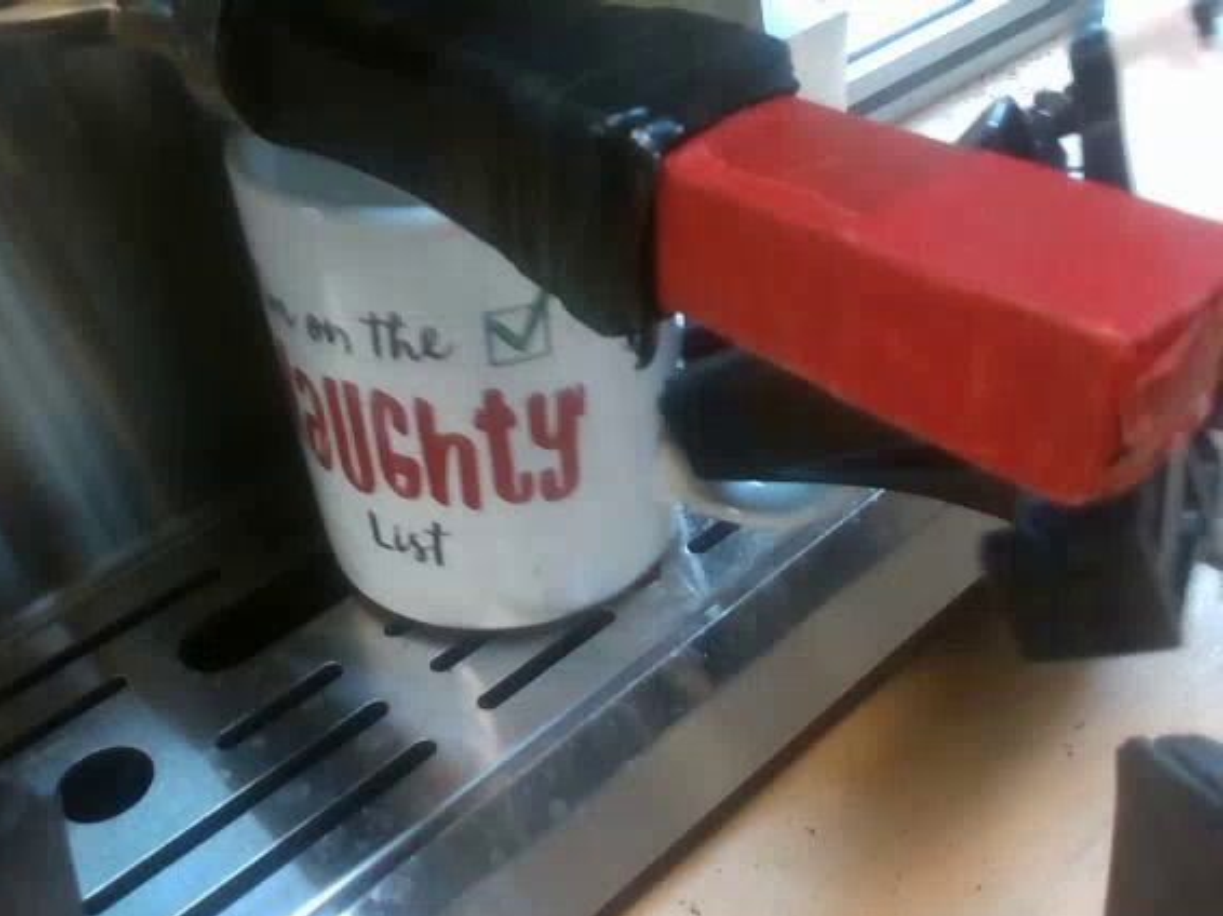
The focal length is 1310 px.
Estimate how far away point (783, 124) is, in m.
0.120
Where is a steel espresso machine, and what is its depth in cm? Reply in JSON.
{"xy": [169, 787], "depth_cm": 24.6}
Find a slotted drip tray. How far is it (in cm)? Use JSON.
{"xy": [299, 776], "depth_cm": 24.5}
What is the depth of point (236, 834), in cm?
23.6
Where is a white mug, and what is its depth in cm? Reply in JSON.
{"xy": [480, 433], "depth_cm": 23.2}
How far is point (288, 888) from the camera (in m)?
0.227
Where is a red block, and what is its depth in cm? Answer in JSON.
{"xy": [1014, 312], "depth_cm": 9.6}
